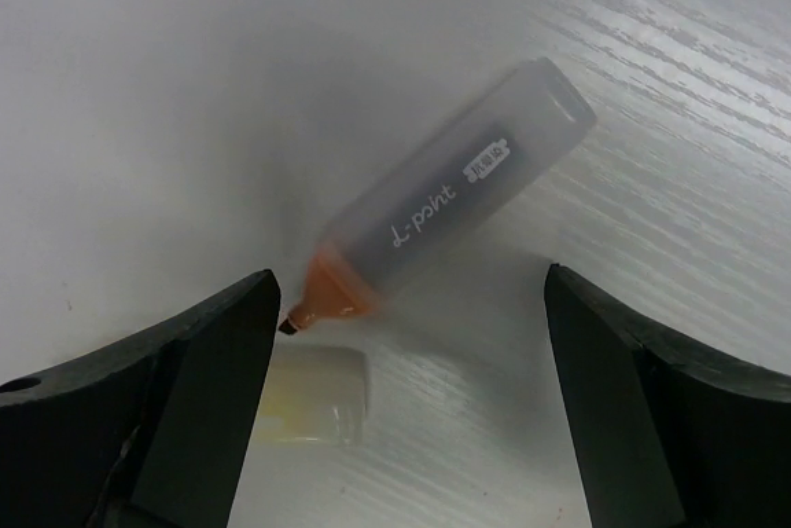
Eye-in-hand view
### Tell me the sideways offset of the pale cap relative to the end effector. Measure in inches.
1.1 inches to the left

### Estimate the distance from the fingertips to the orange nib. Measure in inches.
approximately 0.9 inches

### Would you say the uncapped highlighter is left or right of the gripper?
right

